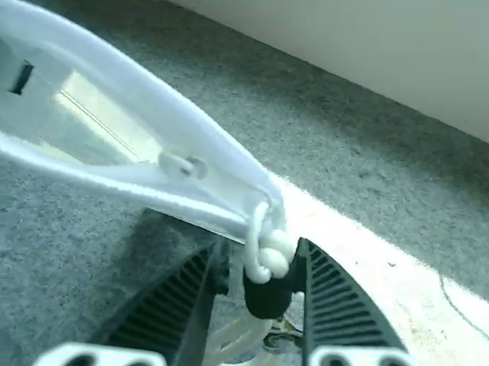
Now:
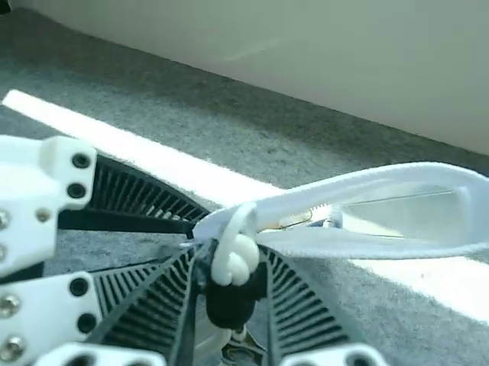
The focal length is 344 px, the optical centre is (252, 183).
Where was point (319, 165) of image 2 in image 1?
[425, 203]
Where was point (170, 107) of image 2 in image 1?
[248, 99]
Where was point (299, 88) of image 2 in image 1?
[407, 92]
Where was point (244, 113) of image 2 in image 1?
[333, 117]
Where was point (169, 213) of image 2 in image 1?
moved
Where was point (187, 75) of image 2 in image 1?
[271, 60]
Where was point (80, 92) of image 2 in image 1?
[151, 70]
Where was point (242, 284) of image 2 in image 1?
moved
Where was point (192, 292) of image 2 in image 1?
on the gripper
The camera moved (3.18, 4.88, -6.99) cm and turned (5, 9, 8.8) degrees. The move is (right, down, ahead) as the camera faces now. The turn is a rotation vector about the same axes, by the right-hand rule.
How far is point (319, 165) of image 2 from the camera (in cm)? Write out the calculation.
Same point in image 1: (425, 203)
Lens distortion: small
With the camera's turn undone = (425, 203) rotated by (-5, -9, -8.8) degrees = (366, 210)
Shift in x = 366 - 319 = 47 px
Pixels from centre = 366 - 252 = 114 px
Depth = (focal length * move right - pixels from centre * move ahead) / shift = (344 * 3.18 - 114 * (-6.99)) / 47 = (1093.92 - (-796.86)) / 47 = 1890.78 / 47 = 40.2 cm
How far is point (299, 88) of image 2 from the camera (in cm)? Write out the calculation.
Same point in image 1: (407, 92)
Lens distortion: small
With the camera's turn undone = (407, 92) rotated by (-5, -9, -8.8) degrees = (331, 110)
Shift in x = 331 - 299 = 32 px
Pixels from centre = 331 - 252 = 79 px
Depth = (focal length * move right - pixels from centre * move ahead) / shift = (344 * 3.18 - 79 * (-6.99)) / 32 = (1093.92 - (-552.21)) / 32 = 1646.13 / 32 = 51.4 cm
